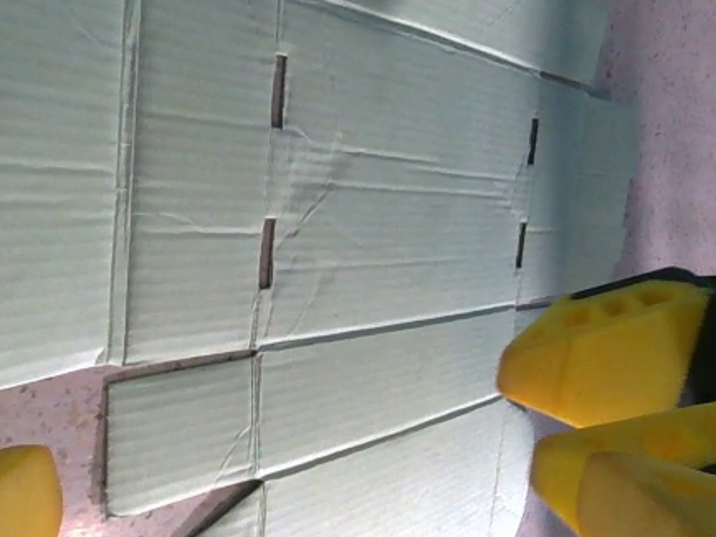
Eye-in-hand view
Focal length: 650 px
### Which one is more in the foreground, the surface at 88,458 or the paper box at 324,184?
the surface at 88,458

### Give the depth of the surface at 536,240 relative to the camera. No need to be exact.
30 centimetres

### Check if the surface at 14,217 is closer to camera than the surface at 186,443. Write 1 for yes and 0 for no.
1

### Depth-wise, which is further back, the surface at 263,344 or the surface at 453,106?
the surface at 453,106

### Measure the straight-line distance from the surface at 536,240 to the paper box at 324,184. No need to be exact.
14 centimetres

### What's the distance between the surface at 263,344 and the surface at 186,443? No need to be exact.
3 centimetres

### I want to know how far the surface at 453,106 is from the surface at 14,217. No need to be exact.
16 centimetres

